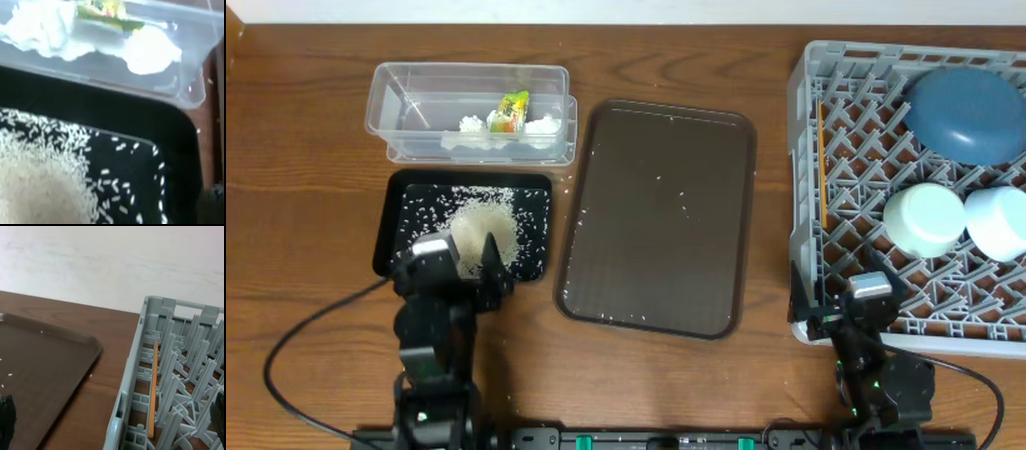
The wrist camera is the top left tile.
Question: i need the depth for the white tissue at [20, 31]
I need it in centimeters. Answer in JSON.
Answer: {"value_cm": 30.9}

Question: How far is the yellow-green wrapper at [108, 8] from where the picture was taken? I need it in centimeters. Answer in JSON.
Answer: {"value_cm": 28.3}

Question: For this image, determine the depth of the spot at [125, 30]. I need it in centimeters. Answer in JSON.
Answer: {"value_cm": 30.4}

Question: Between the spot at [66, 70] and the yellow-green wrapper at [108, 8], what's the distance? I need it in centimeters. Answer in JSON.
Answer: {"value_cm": 8.0}

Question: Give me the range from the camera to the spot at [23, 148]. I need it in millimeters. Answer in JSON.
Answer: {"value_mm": 279}

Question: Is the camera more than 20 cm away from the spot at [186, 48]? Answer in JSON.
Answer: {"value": true}

